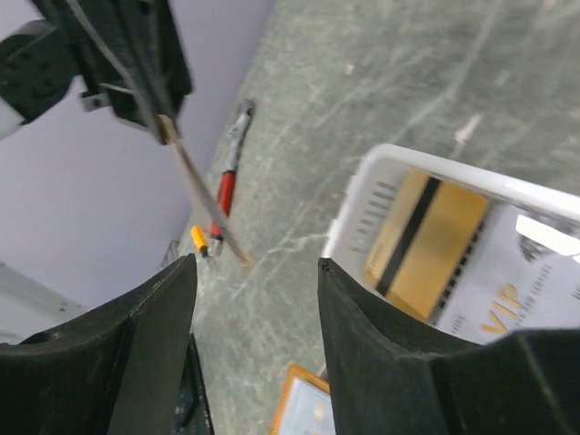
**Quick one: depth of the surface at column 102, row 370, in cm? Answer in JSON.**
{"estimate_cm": 6.5}

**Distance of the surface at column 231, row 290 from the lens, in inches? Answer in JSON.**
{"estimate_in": 20.7}

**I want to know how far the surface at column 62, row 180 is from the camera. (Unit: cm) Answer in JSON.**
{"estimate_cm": 69.6}

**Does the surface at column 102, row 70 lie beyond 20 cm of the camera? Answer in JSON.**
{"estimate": true}

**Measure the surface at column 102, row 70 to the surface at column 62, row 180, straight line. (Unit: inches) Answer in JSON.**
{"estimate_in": 21.2}

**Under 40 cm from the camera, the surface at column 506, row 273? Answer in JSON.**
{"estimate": true}

